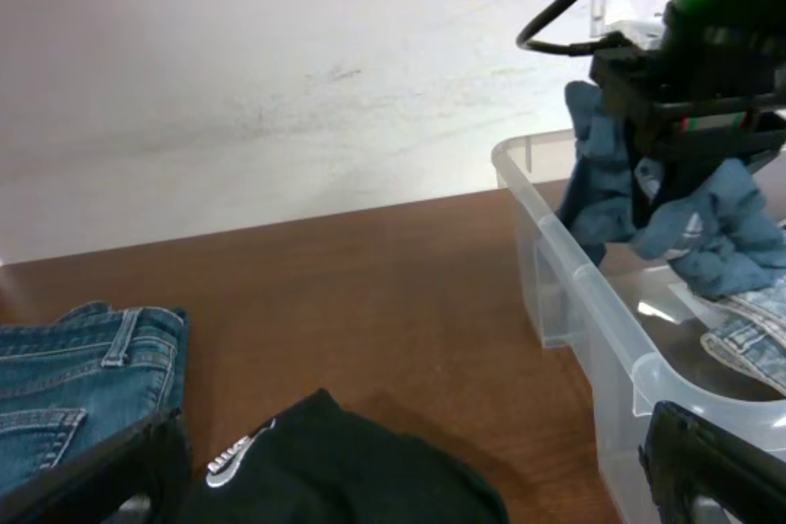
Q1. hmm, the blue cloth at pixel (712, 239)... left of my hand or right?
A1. right

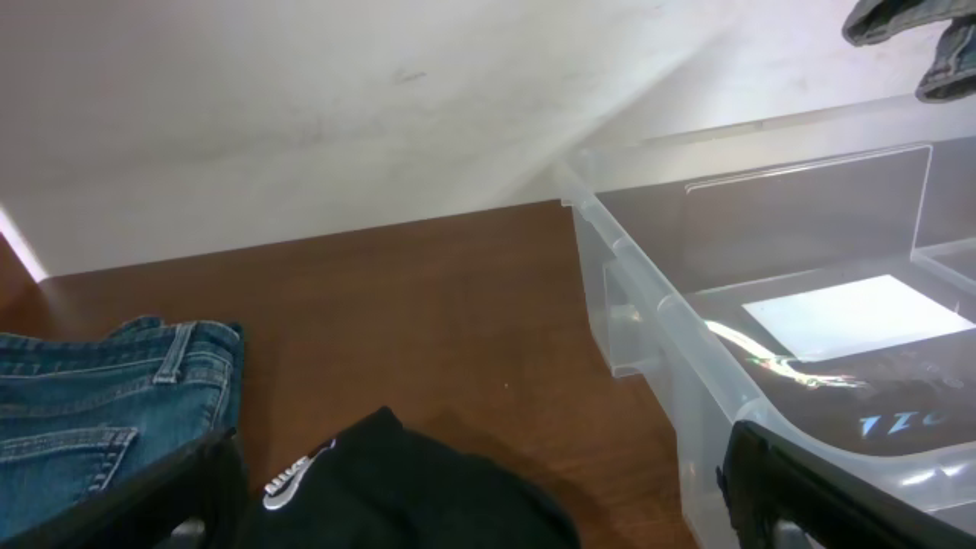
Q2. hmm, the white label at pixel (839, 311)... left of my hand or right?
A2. right

